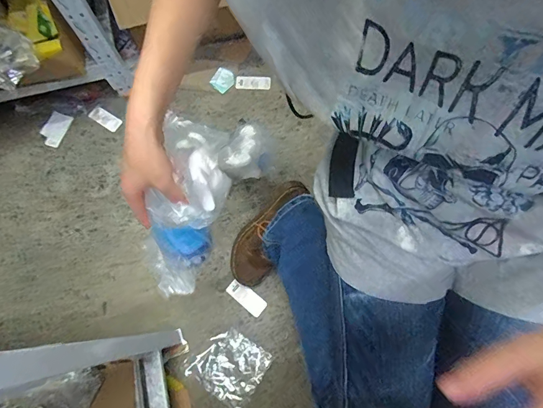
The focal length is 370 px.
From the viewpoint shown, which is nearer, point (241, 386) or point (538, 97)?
point (538, 97)

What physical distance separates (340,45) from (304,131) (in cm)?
61.5

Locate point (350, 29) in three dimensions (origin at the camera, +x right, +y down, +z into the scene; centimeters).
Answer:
(6.3, -14.0, 29.5)

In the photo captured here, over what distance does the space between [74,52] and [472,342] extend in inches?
36.16

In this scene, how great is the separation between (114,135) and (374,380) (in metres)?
0.827

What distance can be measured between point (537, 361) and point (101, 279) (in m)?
0.828

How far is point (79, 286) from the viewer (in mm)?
833

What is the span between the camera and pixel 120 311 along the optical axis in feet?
2.657

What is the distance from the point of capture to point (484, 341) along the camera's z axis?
0.457 meters

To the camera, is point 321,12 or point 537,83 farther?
point 321,12

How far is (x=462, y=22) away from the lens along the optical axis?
234 mm

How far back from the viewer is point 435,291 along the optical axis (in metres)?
0.472

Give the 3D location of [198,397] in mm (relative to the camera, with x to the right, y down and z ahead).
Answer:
(-147, 389, 742)

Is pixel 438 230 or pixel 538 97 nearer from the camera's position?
pixel 538 97

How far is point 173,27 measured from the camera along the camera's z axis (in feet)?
1.255

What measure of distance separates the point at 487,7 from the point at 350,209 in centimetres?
26.9

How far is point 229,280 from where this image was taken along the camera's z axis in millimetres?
830

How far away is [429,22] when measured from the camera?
0.245 metres

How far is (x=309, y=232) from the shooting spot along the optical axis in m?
0.652

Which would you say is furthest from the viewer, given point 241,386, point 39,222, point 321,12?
point 39,222

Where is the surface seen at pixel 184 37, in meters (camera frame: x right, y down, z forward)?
(-0.093, -0.179, 0.395)

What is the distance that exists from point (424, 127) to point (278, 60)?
0.161 m

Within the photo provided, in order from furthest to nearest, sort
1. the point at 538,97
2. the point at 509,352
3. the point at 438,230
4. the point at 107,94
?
the point at 107,94, the point at 438,230, the point at 538,97, the point at 509,352
